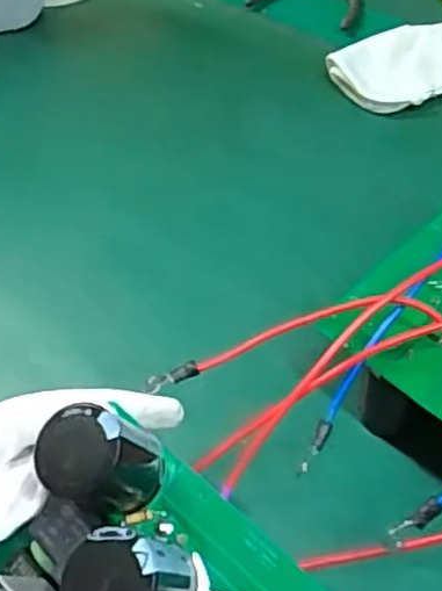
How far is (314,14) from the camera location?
2.193ft

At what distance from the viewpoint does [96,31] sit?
0.686 m

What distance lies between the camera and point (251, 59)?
63.1 cm

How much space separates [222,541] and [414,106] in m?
0.384

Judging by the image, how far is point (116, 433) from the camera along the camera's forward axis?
0.281 m

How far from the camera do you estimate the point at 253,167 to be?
53.0 centimetres

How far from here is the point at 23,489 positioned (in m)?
0.322

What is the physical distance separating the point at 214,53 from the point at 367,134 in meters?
0.175

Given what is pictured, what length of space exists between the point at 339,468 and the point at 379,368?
0.060 m

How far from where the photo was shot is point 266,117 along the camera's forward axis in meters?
0.572

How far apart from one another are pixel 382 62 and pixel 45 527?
439mm

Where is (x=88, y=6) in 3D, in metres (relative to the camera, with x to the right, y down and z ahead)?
(-0.131, -0.286, 0.711)

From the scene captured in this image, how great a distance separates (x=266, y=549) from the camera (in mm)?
303

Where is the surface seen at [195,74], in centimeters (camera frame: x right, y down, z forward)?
(-2.2, -19.2, 62.5)

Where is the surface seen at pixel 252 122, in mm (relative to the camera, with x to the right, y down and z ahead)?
(25, -136, 567)

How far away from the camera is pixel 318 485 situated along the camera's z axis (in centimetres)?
36.8

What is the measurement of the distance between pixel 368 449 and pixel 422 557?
59 millimetres
